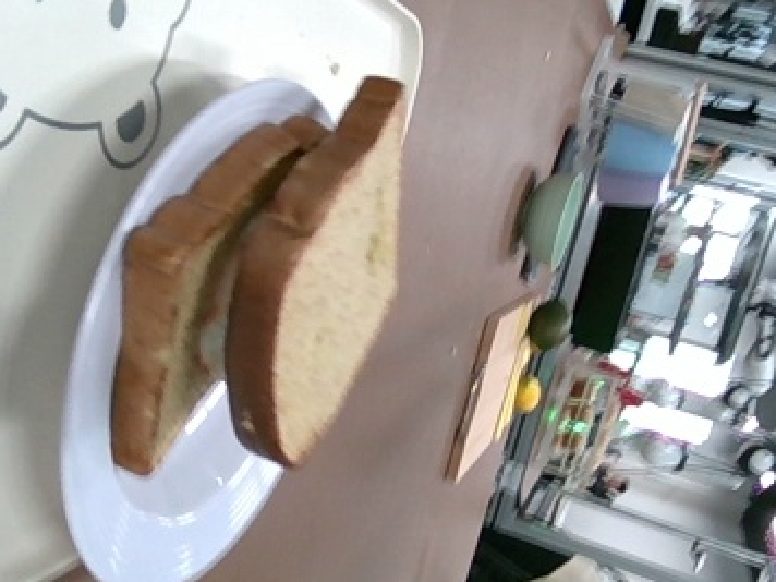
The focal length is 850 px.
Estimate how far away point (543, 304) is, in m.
1.364
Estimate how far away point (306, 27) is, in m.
0.404
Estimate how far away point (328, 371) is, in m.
0.341
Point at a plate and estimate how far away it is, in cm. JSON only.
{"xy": [153, 530], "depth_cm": 35.9}
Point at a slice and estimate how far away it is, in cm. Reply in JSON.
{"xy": [319, 258], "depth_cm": 29.5}
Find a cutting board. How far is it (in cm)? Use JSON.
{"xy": [502, 354], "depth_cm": 122.1}
